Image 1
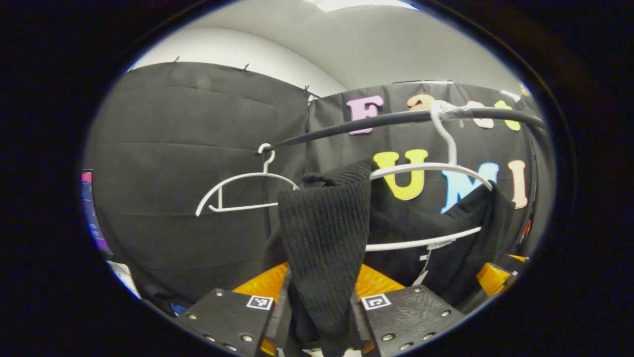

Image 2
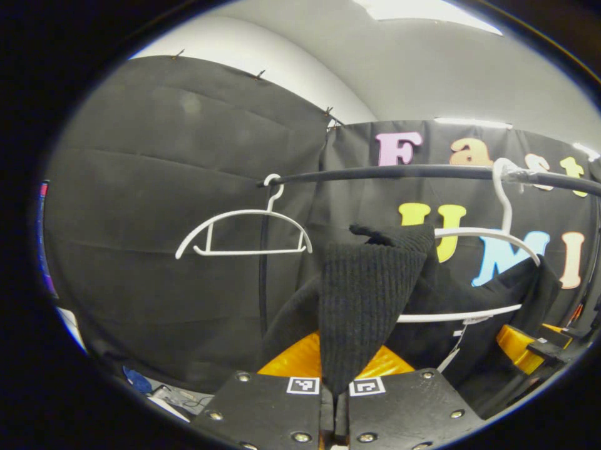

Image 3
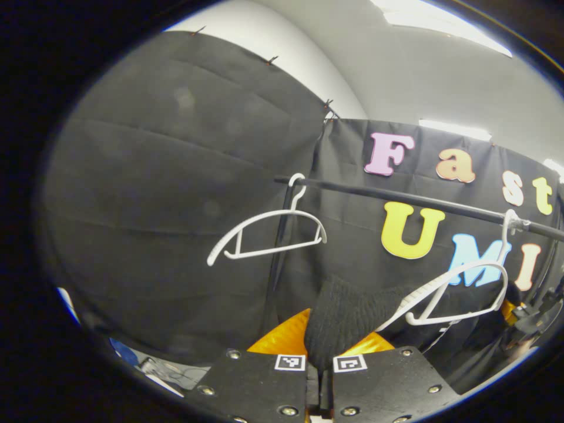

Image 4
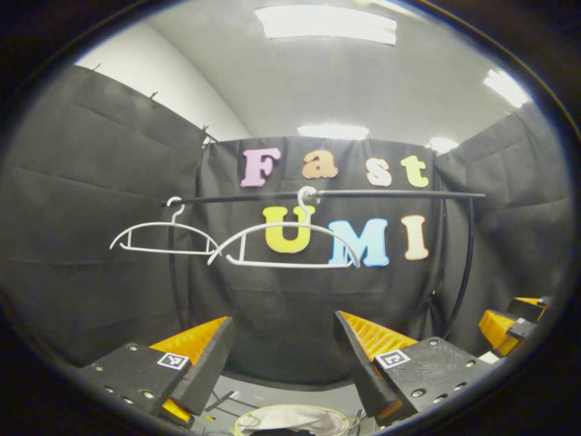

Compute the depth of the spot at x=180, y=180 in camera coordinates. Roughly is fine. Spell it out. one thousand two hundred thirty-eight millimetres
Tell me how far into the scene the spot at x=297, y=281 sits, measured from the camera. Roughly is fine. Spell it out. one thousand millimetres
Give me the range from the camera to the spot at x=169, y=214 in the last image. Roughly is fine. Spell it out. one thousand one hundred six millimetres
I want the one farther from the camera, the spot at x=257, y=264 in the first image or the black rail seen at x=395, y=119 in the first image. the spot at x=257, y=264 in the first image
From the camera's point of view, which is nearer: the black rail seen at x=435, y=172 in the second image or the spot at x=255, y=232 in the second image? the black rail seen at x=435, y=172 in the second image
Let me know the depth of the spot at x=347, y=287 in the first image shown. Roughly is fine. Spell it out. seventy-six millimetres
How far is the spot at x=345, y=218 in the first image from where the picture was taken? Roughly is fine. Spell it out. eighty-seven millimetres
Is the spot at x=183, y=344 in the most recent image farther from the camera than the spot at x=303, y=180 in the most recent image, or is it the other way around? the spot at x=303, y=180 in the most recent image
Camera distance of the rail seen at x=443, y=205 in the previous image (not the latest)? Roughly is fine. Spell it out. two hundred nineteen millimetres
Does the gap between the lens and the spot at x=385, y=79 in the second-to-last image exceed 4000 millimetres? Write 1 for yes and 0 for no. 0
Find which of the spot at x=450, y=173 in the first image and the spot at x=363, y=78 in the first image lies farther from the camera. the spot at x=363, y=78 in the first image
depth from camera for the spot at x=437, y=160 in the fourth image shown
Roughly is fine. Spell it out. eight hundred eighty-two millimetres
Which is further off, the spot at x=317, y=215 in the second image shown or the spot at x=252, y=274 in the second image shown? the spot at x=317, y=215 in the second image shown
